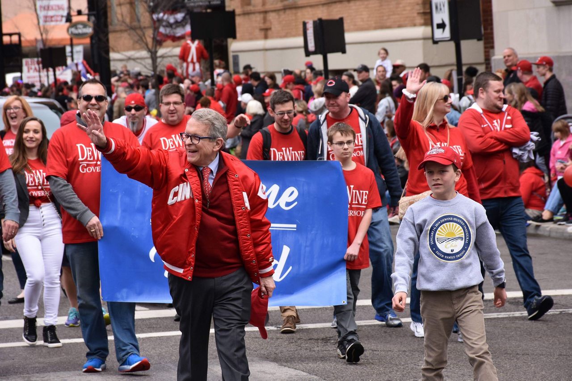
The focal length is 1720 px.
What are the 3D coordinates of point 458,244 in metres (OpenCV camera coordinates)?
(1.03, 0.32, 10.29)

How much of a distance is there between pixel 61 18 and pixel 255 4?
16559 mm

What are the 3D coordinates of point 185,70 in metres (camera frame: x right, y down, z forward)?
(-3.68, -4.40, 62.89)

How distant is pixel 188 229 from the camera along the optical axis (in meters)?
9.72

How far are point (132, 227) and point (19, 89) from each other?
5181cm

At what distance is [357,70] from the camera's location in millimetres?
33876

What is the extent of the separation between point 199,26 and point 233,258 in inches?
1155

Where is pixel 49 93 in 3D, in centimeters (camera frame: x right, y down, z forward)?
(-814, -336, 5925)

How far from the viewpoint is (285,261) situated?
46.7 ft

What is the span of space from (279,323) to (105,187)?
3.47 m

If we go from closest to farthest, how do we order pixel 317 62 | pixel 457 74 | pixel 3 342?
pixel 3 342 → pixel 457 74 → pixel 317 62

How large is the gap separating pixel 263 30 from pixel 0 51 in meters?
9.30

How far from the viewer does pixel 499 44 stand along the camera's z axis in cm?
3898

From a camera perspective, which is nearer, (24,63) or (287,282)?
(287,282)

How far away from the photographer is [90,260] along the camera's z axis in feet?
43.0

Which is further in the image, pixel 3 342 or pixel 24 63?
pixel 24 63

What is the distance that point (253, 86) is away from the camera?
144 feet

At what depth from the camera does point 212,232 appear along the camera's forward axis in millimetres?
9820

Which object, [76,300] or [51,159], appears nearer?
[51,159]

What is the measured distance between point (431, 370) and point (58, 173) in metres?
3.75

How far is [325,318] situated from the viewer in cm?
1644

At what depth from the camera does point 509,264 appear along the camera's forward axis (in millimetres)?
21353

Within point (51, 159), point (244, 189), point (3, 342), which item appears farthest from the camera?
point (3, 342)
